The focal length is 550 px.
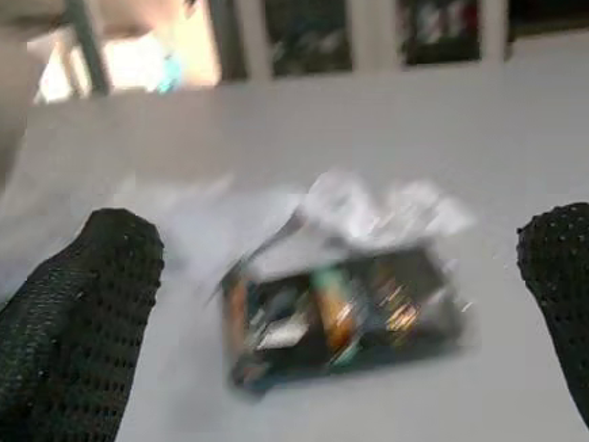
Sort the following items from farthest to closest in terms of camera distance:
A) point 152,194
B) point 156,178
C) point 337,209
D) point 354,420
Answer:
point 156,178 → point 152,194 → point 337,209 → point 354,420

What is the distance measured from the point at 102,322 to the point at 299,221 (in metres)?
0.274

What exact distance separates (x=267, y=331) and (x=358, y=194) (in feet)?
0.413

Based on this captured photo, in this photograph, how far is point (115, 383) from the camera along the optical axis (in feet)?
0.266

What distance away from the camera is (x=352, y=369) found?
22.5cm

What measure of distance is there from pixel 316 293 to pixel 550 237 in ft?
0.464

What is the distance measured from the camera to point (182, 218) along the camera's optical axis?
12.13 inches

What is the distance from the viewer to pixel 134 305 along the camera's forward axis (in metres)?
0.086

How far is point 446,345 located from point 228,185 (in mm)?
201

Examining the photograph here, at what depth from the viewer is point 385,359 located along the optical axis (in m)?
0.219

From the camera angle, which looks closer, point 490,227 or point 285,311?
point 285,311

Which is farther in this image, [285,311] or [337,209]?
[337,209]

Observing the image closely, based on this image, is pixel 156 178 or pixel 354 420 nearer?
pixel 354 420

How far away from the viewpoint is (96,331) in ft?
0.240

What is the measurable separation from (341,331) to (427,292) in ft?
0.137

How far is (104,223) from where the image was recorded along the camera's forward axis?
0.085 meters

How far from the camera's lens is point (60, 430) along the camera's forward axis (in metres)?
0.065

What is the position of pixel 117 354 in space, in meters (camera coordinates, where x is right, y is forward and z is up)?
(-0.026, 0.080, -0.019)

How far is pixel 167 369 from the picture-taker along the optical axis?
24.7 cm

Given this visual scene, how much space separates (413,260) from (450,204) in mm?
98

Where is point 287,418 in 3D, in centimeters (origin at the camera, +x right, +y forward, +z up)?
(-0.3, 21.1, -7.4)

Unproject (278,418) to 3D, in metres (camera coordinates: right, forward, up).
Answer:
(-0.006, 0.211, -0.075)

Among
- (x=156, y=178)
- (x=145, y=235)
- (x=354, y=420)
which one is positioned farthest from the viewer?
(x=156, y=178)
